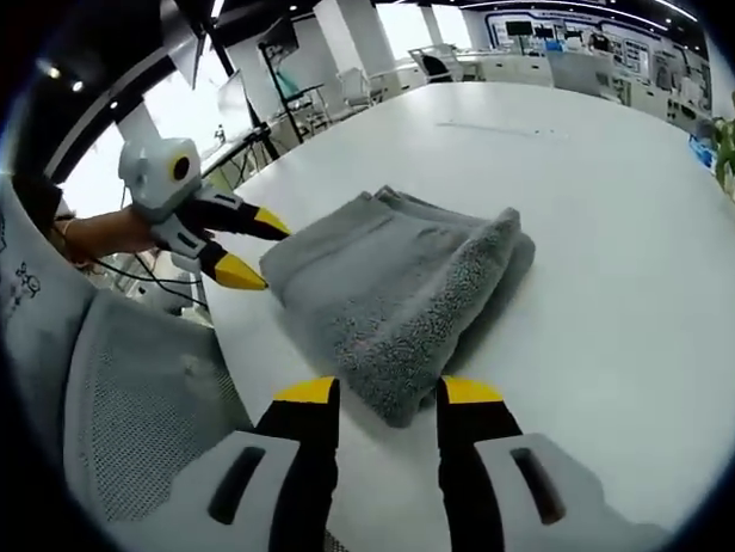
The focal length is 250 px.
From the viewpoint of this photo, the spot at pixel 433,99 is 661 mm away.
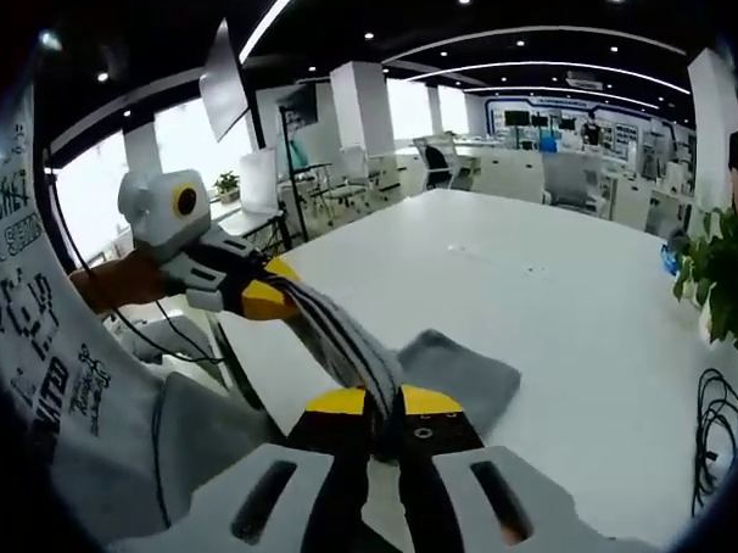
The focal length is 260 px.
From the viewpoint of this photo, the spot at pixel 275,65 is 3061 mm away.
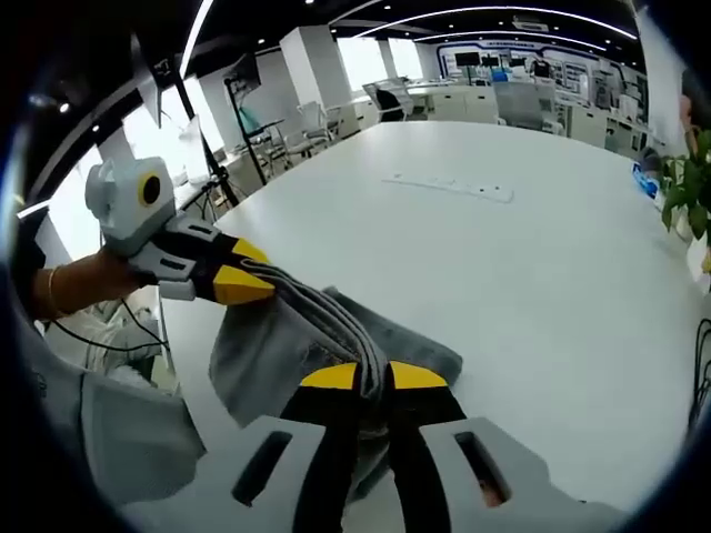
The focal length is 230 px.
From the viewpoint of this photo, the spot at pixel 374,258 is 329 mm away.
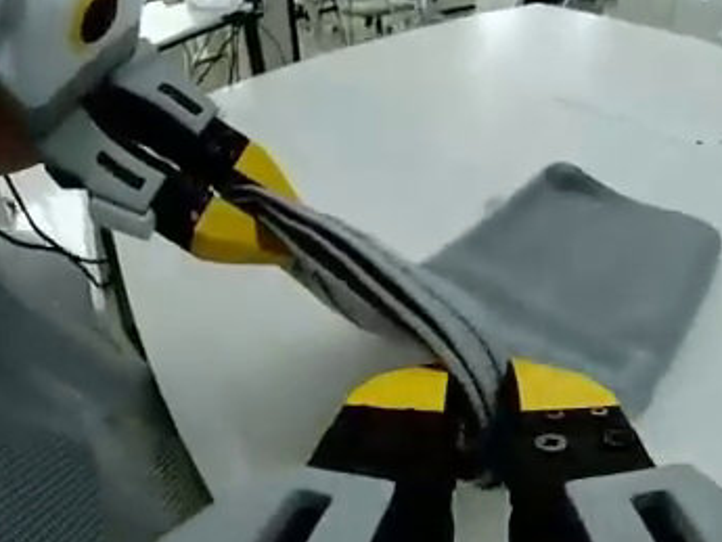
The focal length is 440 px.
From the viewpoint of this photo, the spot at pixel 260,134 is 560 mm away.
